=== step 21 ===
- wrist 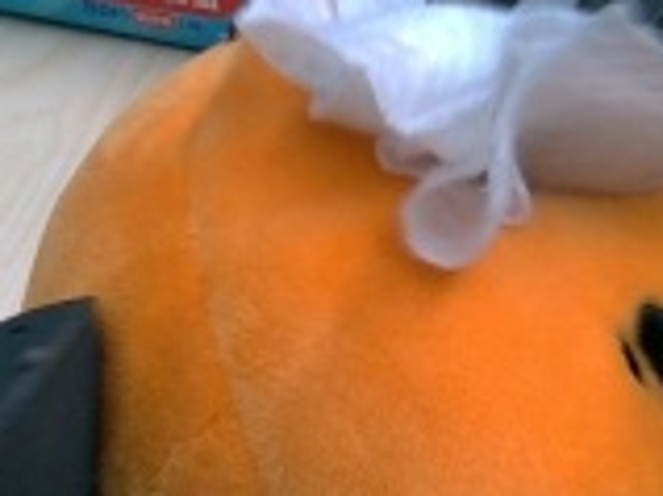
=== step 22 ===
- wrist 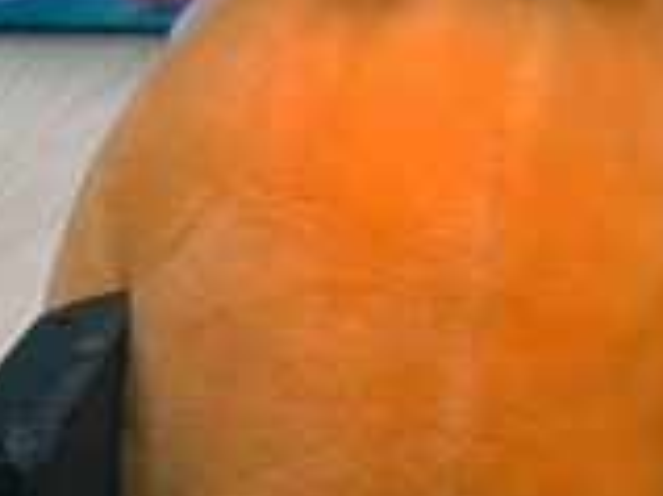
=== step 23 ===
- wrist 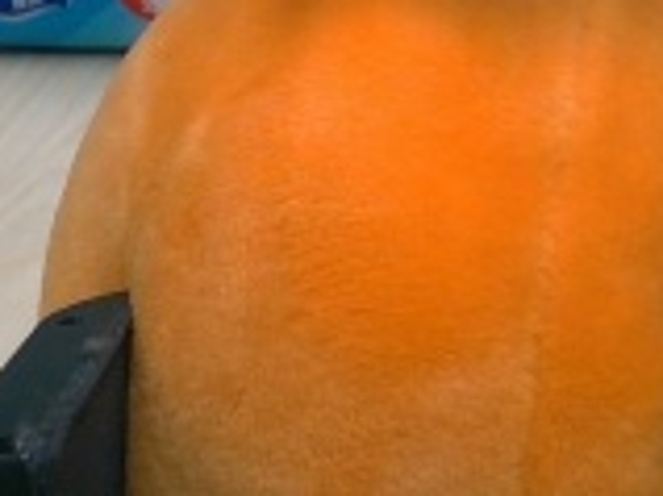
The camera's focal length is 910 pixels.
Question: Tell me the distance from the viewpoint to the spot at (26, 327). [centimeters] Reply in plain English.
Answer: The camera is 21.9 cm from the spot at (26, 327).

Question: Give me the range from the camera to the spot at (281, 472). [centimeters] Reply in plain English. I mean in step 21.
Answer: Maybe 7.7 cm.

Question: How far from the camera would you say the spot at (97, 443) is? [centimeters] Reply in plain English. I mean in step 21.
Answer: Somewhere near 8.7 cm.

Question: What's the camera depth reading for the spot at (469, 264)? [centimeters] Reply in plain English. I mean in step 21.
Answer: The camera is 9.5 cm from the spot at (469, 264).

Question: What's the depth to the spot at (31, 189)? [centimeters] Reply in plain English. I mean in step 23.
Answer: Its depth is about 25.6 cm.

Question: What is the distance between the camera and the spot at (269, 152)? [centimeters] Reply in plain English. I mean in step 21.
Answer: Around 9.1 cm.

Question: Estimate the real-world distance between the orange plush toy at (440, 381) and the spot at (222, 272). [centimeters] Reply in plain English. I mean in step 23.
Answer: Roughly 2.2 cm in a straight line.

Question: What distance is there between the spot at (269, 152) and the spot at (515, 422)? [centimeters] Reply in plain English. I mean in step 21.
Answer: Just about 3.6 cm.

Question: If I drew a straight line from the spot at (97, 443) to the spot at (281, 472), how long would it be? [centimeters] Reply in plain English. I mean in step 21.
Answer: roughly 2.1 cm

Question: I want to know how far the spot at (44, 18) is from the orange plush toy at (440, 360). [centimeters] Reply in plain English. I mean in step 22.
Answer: Close to 25.6 cm.

